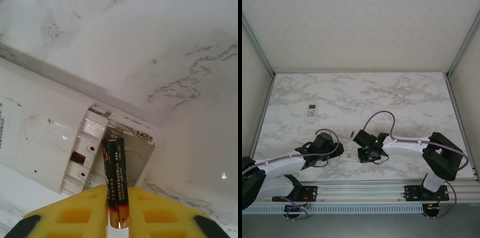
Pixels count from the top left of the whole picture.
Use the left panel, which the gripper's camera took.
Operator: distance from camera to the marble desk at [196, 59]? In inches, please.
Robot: About 3.1in.
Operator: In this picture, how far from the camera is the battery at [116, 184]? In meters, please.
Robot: About 0.082m.
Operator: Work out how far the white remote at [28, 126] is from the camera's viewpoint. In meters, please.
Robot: About 0.089m.
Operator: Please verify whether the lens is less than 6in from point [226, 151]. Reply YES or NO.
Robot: YES.
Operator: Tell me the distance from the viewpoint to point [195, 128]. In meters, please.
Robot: About 0.088m.
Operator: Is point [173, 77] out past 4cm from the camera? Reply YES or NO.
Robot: YES.
